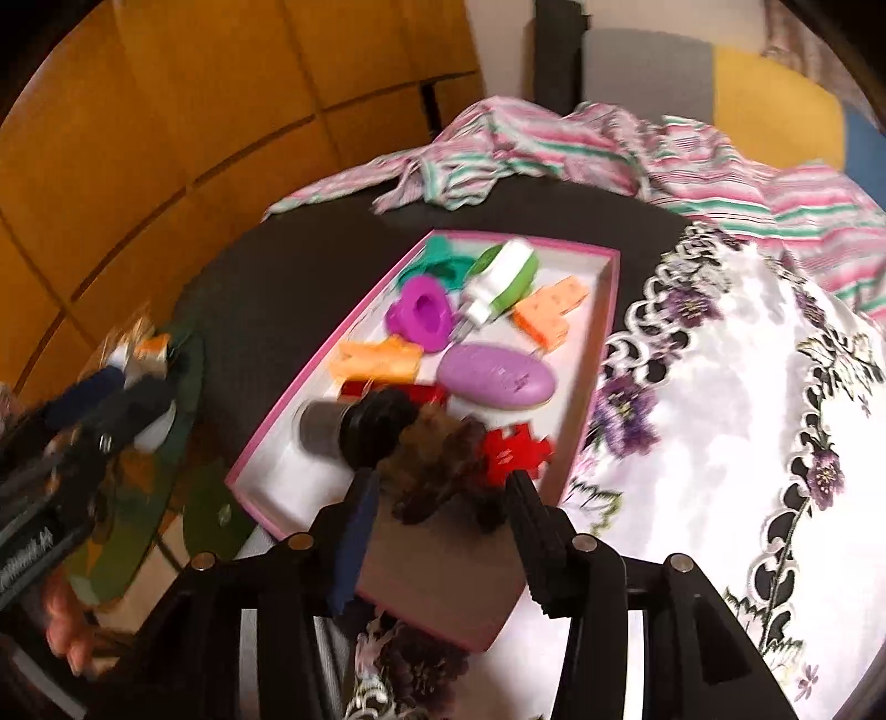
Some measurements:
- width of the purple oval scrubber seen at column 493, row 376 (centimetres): 3.8
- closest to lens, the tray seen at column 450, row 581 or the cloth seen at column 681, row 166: tray
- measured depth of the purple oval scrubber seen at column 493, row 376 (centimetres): 19.8
